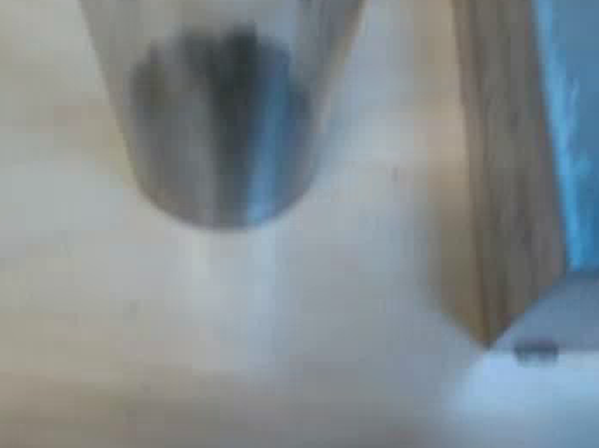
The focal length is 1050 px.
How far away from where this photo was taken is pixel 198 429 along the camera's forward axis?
0.201 metres

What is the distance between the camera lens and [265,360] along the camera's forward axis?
0.207 meters

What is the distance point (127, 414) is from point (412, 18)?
4.31 inches

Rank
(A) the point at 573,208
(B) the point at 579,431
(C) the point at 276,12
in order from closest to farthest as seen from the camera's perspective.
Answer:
(C) the point at 276,12, (A) the point at 573,208, (B) the point at 579,431

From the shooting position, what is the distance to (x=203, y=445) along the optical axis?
0.200m

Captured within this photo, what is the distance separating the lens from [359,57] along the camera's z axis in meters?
0.237

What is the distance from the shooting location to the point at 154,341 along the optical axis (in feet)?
0.679

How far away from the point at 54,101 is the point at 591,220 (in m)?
0.117

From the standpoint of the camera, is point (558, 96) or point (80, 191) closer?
point (558, 96)

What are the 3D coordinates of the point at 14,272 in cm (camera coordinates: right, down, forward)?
(-5.8, 1.0, 21.1)

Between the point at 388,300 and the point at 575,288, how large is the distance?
1.91 inches

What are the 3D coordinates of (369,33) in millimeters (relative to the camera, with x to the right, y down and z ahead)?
(16, -42, 240)

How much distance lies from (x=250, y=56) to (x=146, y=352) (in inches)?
3.18

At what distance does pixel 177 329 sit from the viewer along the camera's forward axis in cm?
20.8

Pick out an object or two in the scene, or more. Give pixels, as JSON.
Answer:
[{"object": "clear tapered measuring glass", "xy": [222, 78]}]

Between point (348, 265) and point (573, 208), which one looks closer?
point (573, 208)

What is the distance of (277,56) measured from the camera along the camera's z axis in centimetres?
14.9

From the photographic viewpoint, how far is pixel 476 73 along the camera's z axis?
0.224 meters
